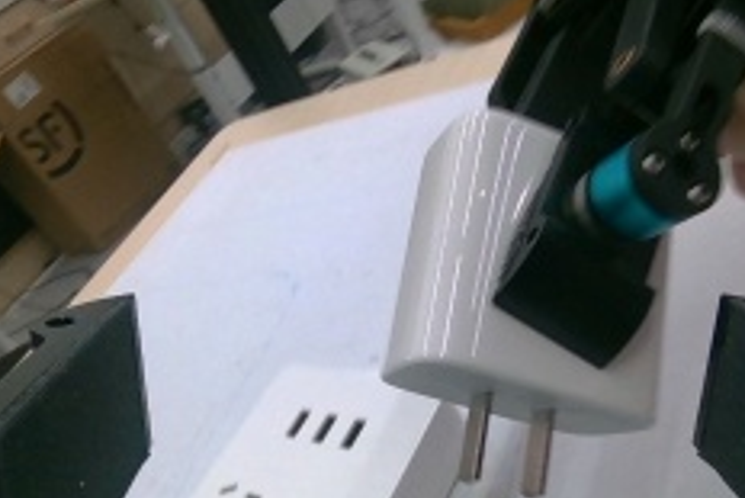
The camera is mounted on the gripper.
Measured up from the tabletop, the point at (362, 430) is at 0.03 m.
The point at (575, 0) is 0.14 m above the tabletop.
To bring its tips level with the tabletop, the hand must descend 0.13 m.
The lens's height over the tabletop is 0.20 m.
